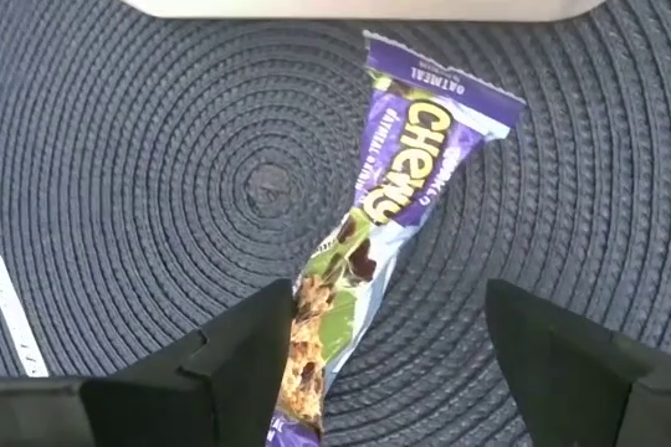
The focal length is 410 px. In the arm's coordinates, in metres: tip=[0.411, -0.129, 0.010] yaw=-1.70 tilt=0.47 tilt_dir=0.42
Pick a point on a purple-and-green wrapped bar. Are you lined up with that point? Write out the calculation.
Purple-and-green wrapped bar: at (380, 212)
Spot straight below the gripper: (402, 286)
Gap right in the picture ≈ -0.003 m
Gap up in the picture ≈ 0.022 m
Picture right, in the arm's axes = (cos(yaw), sin(yaw)) = (cos(-1.70), sin(-1.70)) = (-0.129, -0.992)
Picture up, in the arm's axes = (-sin(yaw), cos(yaw)) = (0.992, -0.129)
Move = gap right * picture right + gap up * picture up = -0.003 * (-0.129, -0.992) + 0.022 * (0.992, -0.129) = (0.022, 0.000) m
New position = tip + move = (0.411, -0.129) + (0.022, 0.000) = (0.433, -0.129) m
Distance to move = sqrt(0.022^2 + 0.000^2) = 0.022 m
Lined up (within 0.02 m)? 0.022 >= 0.02, so no
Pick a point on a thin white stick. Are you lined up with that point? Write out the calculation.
Thin white stick: at (15, 316)
Spot straight below the gripper: (402, 286)
Gap right in the picture ≈ -0.162 m
Gap up in the picture ≈ -0.018 m
Picture right, in the arm's axes = (cos(yaw), sin(yaw)) = (cos(-1.70), sin(-1.70)) = (-0.129, -0.992)
Picture up, in the arm's axes = (-sin(yaw), cos(yaw)) = (0.992, -0.129)
Move = gap right * picture right + gap up * picture up = -0.162 * (-0.129, -0.992) + (-0.018) * (0.992, -0.129) = (0.003, 0.163) m
New position = tip + move = (0.411, -0.129) + (0.003, 0.163) = (0.414, 0.034) m
Distance to move = sqrt(0.003^2 + 0.163^2) = 0.163 m
Lined up (within 0.02 m)? 0.163 >= 0.02, so no
